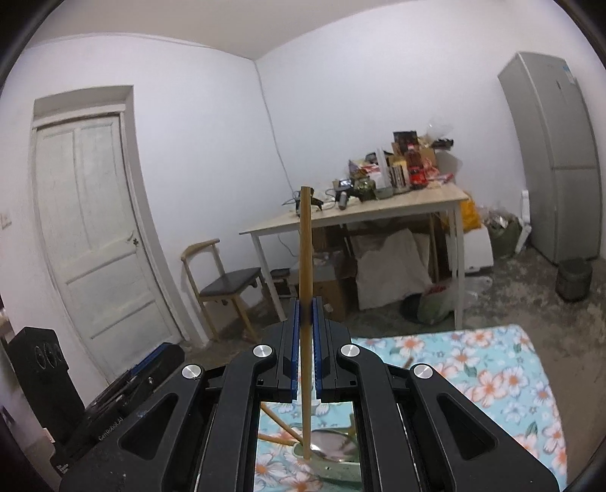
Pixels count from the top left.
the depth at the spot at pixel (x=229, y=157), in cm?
193.8
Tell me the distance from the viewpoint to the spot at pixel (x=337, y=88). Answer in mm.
1965
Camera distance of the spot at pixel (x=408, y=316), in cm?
131.3
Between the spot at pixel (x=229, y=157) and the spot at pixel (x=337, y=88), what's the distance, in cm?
129.7
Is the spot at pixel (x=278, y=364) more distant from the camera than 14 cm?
No
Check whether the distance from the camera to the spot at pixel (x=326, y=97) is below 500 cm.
Yes
